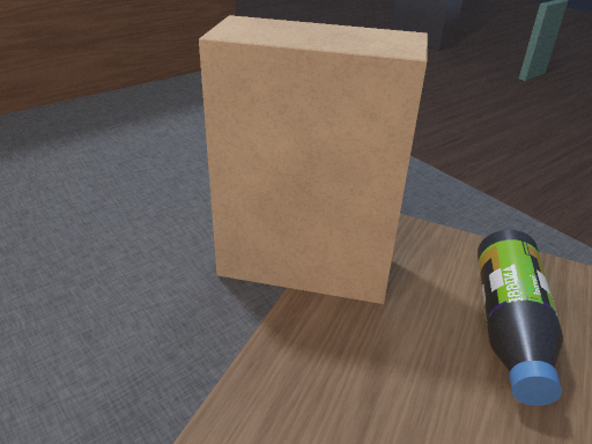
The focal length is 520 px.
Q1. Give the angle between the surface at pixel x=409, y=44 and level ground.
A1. 0°

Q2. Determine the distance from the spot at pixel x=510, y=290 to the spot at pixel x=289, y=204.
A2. 178 mm

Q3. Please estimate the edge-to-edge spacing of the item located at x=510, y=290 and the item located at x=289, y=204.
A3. 76 mm

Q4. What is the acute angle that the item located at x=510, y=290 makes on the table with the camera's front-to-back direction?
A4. 10°

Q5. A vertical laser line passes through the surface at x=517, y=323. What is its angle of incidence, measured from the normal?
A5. 37°

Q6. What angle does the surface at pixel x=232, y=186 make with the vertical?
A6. 0°

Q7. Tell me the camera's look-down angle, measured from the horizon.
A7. 36°

